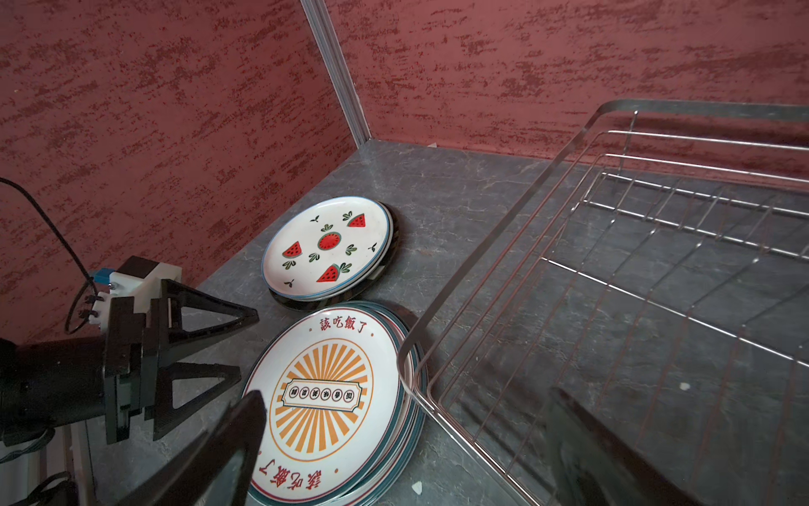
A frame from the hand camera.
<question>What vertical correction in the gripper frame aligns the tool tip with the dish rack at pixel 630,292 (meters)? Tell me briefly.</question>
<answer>You'd move 0.090 m down.</answer>
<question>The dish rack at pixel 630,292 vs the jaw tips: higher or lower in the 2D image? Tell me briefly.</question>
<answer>In the 2D image, the dish rack at pixel 630,292 appears higher than the jaw tips.</answer>
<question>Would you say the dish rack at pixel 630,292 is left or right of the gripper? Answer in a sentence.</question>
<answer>With the gripper as reference, the dish rack at pixel 630,292 sits to the right.</answer>
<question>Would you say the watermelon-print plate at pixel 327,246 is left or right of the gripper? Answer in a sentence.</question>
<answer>With the gripper as reference, the watermelon-print plate at pixel 327,246 sits to the left.</answer>
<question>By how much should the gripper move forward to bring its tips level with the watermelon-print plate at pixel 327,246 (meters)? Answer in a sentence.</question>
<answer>In the pointing direction, the distance still to close between the jaws and the watermelon-print plate at pixel 327,246 is 0.345 m.</answer>
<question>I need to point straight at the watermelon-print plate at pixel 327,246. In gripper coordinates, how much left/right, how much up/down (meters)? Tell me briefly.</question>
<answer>Go 0.111 m left and 0.118 m down.</answer>
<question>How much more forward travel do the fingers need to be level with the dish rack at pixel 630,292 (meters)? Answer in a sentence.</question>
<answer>To be level with the dish rack at pixel 630,292, the gripper must still advance 0.186 m.</answer>
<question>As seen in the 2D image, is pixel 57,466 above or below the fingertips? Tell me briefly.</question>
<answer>Pixel 57,466 appears below the fingertips in the 2D image.</answer>
